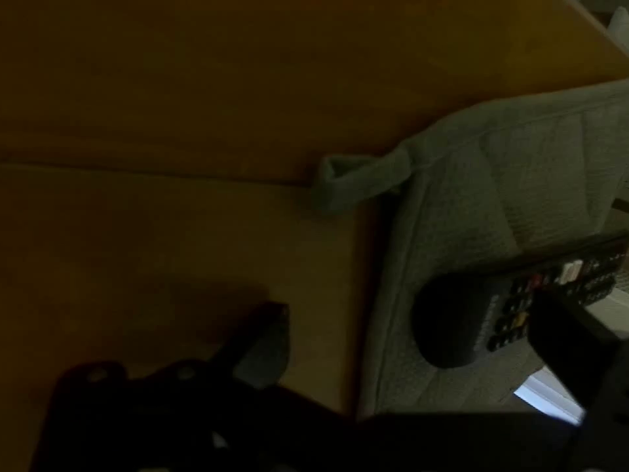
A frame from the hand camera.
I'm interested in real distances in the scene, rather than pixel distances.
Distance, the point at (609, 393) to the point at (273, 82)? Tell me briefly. Approximately 98 millimeters.
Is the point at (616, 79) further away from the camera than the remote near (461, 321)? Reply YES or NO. YES
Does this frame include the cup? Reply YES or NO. NO
